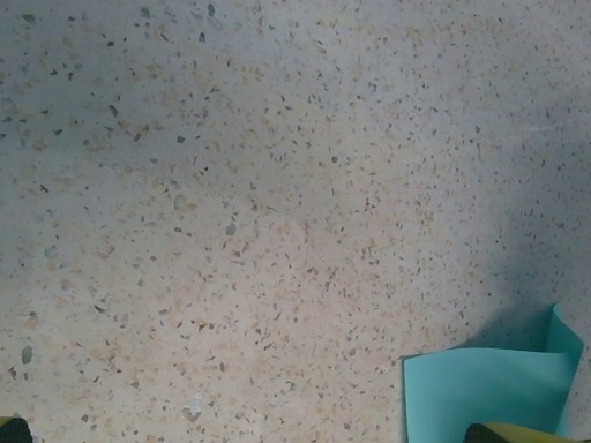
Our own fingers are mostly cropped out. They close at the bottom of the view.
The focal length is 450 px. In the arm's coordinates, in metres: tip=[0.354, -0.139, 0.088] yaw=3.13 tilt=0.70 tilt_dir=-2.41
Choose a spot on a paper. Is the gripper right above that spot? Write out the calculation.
Paper: pixel (456, 389)
Spot straight below the gripper: (131, 368)
Gap right in the picture ~ 0.185 m
Gap up in the picture ~ -0.032 m
Picture right, in the arm's axes = (cos(yaw), sin(yaw)) = (cos(3.13), sin(3.13)) = (-1.000, 0.012)
Picture up, in the arm's axes = (-sin(yaw), cos(yaw)) = (-0.012, -1.000)
Move = gap right * picture right + gap up * picture up = 0.185 * (-1.000, 0.012) + (-0.032) * (-0.012, -1.000) = (-0.185, 0.034) m
Target = tip + move = (0.354, -0.139) + (-0.185, 0.034) = (0.169, -0.105) m
Distance to move = sqrt((-0.185)**2 + 0.034**2) = 0.188 m
Lined up (within 0.02 m)? 0.188 >= 0.02, so no
